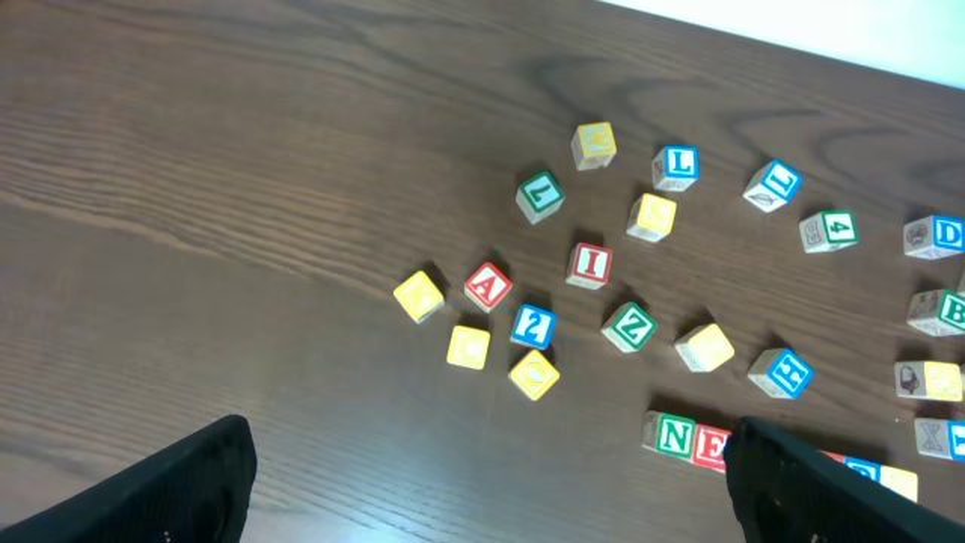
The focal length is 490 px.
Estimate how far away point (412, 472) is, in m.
0.399
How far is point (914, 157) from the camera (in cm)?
48.0
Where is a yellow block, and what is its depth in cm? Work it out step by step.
Position in the image: (534, 374)
Edge pixels: (520, 361), (548, 389)
Span in the image = √((548 - 520)² + (389 - 361)²) = 40 px
True span ≈ 3.1 cm
Distance = focal length · true span / span in the image = 490 · 3.1 / 40 = 38.0 cm
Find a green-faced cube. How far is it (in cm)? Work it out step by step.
Position in the image: (628, 331)
Edge pixels: (613, 313), (646, 342)
Span in the image = √((646 - 613)² + (342 - 313)²) = 44 px
True span ≈ 3.5 cm
Distance = focal length · true span / span in the image = 490 · 3.5 / 44 = 39.0 cm
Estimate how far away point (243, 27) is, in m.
0.477
